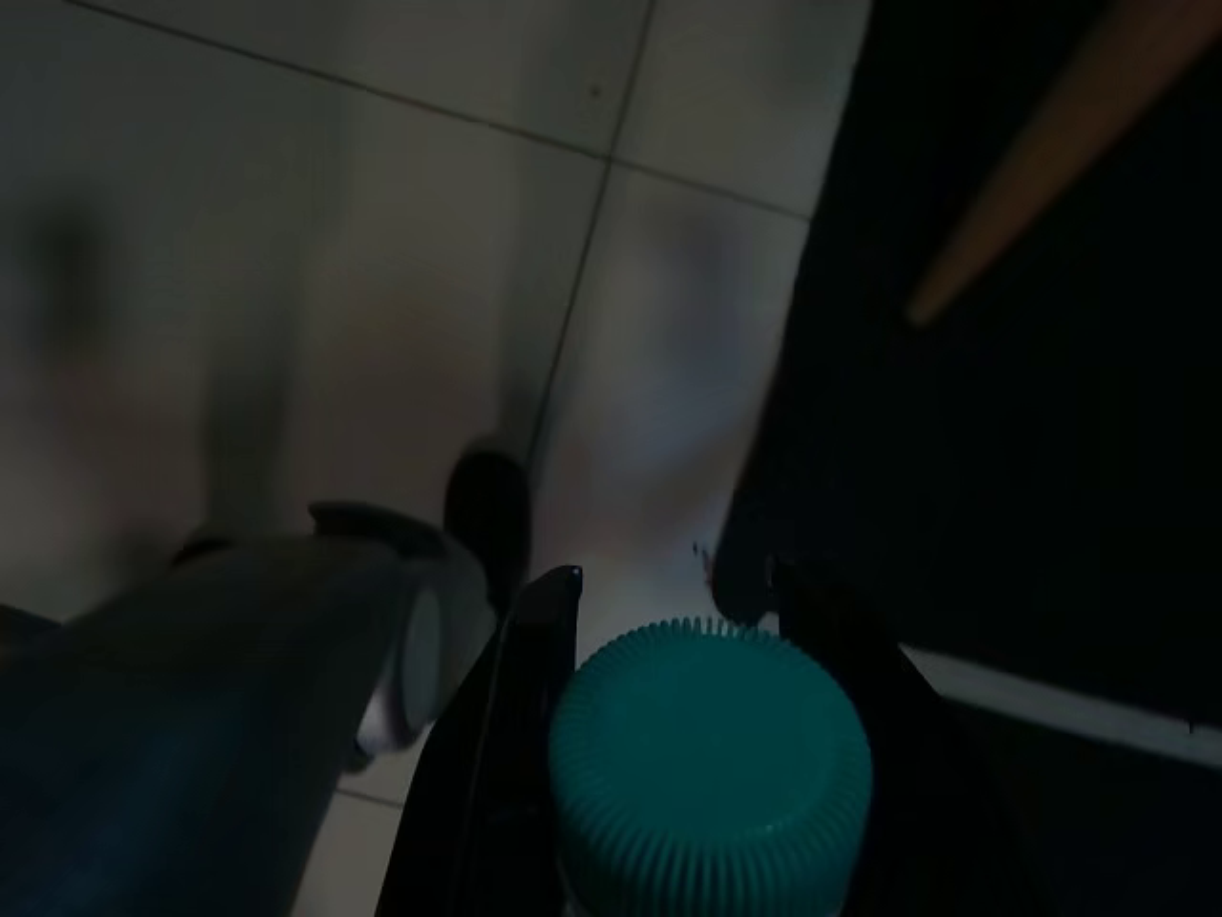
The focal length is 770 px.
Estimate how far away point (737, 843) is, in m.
0.061
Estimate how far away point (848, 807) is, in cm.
6.4
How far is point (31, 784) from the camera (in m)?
0.143
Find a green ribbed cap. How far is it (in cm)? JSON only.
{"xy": [711, 753], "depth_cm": 6.7}
